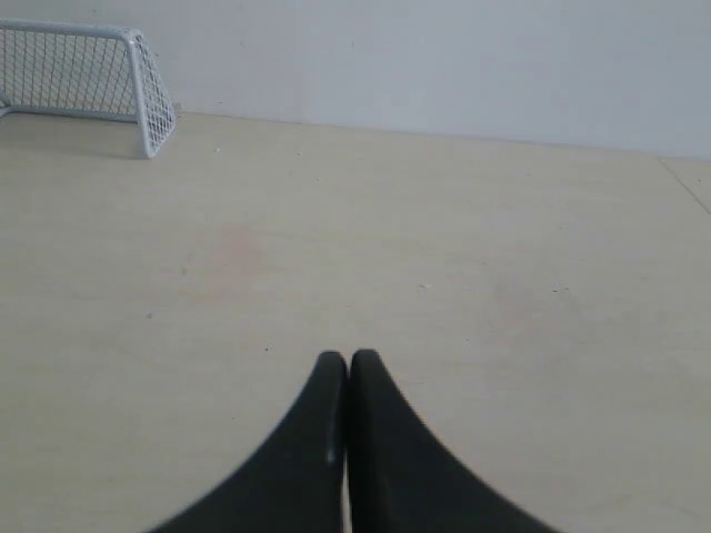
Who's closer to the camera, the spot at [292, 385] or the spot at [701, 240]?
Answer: The spot at [292, 385].
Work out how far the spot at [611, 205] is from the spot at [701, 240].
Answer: 86mm.
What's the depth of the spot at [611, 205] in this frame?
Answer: 569mm.
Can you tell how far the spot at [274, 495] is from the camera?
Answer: 66mm.
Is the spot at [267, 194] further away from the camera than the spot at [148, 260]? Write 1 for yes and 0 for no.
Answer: 1
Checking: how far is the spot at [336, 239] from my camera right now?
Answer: 477mm.
